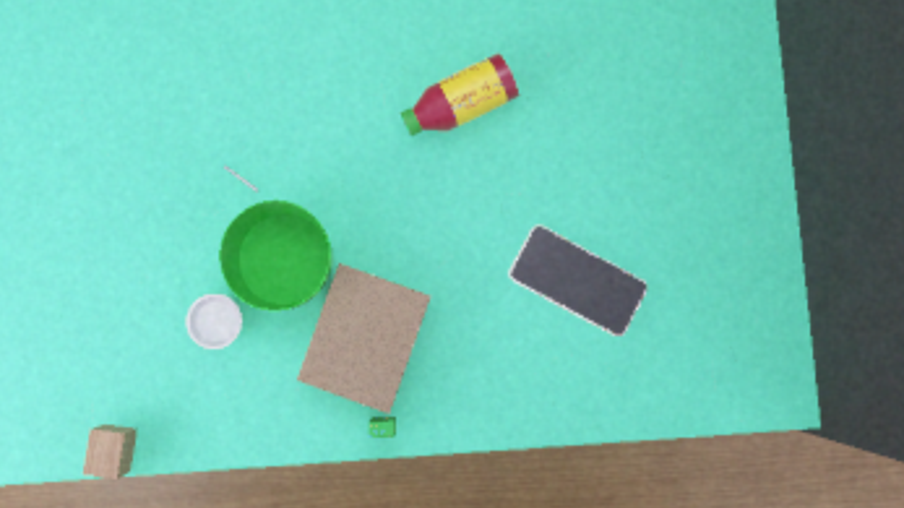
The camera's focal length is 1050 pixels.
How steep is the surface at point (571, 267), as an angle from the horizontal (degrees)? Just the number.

0

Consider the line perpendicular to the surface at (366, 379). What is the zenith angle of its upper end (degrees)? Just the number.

0

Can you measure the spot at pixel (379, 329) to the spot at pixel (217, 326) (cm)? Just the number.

18.7

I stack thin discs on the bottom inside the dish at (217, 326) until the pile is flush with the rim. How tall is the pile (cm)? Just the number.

1.1

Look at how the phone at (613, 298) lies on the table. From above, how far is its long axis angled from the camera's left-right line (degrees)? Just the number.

28

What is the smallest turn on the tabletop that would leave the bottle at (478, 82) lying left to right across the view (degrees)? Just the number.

26

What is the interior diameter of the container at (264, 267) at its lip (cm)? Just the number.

11.4

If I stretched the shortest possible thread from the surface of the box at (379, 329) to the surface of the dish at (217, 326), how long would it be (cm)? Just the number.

8.0

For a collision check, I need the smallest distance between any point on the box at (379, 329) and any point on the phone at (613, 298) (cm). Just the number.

9.1

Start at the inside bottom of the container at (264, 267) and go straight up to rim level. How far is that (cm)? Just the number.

8.0

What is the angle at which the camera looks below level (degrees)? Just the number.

86

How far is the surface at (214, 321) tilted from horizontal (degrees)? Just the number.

0

